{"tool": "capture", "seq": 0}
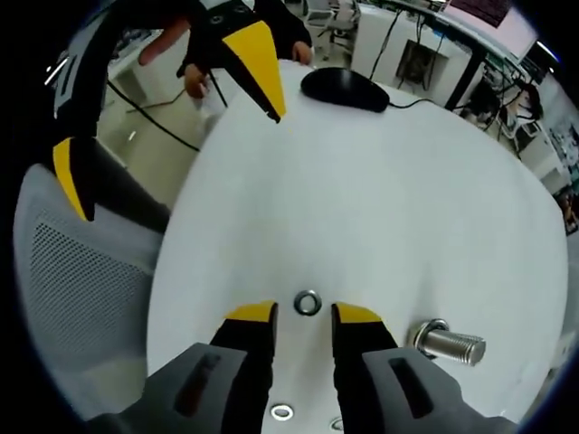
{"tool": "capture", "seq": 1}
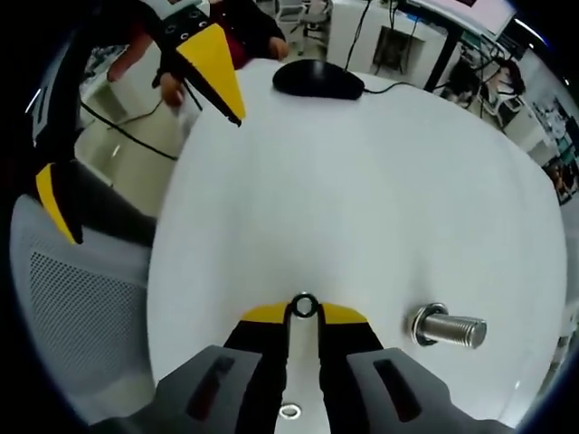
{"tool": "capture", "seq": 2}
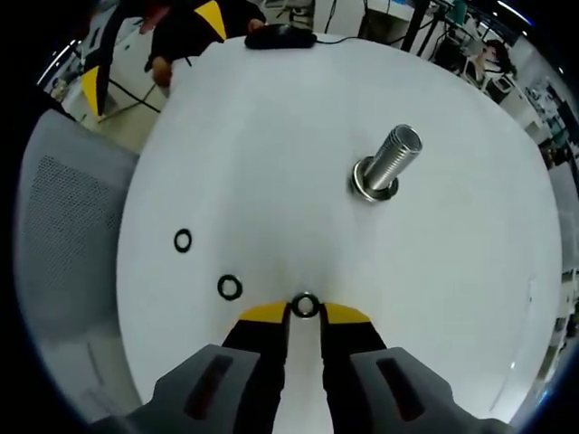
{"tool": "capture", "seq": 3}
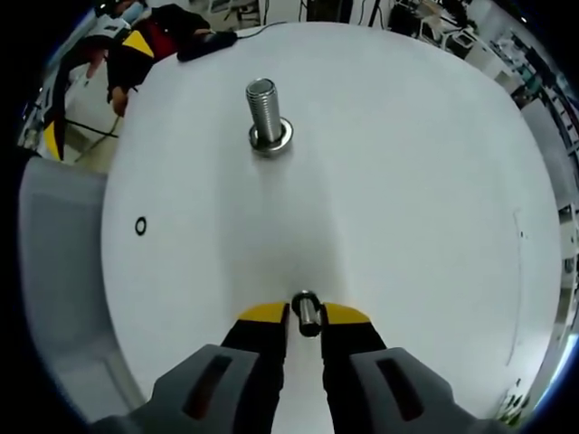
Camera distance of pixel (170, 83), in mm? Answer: 189 mm.
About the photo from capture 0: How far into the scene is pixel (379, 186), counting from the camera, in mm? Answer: 158 mm.
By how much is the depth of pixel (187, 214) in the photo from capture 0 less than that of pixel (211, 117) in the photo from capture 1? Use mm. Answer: 35 mm.
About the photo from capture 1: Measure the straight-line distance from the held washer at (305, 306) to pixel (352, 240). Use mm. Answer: 59 mm.
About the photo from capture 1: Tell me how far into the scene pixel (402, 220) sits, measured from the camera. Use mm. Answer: 144 mm.
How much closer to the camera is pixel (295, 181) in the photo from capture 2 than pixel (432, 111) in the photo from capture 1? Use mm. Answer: 49 mm.
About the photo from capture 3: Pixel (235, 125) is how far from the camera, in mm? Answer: 164 mm.
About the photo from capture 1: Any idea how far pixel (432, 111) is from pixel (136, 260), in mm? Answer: 409 mm.
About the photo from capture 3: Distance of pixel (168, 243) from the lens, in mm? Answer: 142 mm.
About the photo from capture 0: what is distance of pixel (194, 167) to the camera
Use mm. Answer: 172 mm.
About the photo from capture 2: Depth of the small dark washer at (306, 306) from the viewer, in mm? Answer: 121 mm.
